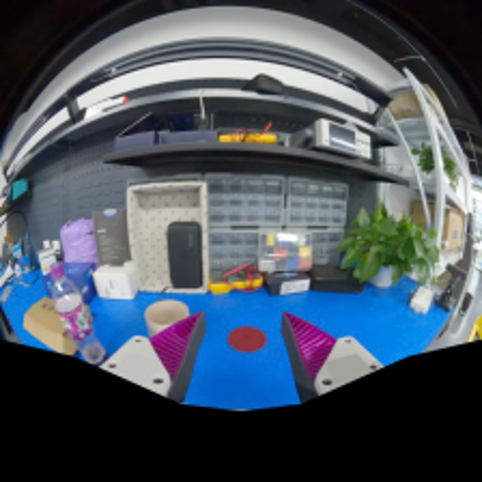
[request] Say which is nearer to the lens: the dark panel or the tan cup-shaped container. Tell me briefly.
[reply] Pretty sure it's the tan cup-shaped container.
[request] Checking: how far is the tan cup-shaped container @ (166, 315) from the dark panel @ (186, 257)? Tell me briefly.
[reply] About 20.7 cm, straight-line.
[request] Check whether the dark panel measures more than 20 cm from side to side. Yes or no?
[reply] no
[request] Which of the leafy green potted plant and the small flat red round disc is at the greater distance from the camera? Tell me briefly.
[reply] The leafy green potted plant is further.
